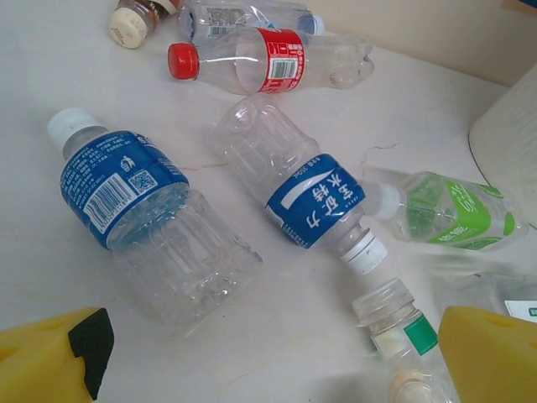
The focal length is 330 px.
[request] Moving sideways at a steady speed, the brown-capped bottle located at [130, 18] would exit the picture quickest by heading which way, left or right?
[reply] Left
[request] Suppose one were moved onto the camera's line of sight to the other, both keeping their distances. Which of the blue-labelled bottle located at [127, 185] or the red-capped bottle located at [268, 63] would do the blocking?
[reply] The blue-labelled bottle
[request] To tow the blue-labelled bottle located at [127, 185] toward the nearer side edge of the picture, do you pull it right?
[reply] No
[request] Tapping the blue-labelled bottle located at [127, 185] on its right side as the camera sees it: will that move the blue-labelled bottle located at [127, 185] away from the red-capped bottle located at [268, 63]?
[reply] Yes
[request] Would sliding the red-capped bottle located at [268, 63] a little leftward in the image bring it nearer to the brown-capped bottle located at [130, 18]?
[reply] Yes
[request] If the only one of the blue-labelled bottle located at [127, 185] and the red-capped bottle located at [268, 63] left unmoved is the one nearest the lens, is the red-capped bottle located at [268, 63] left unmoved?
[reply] No
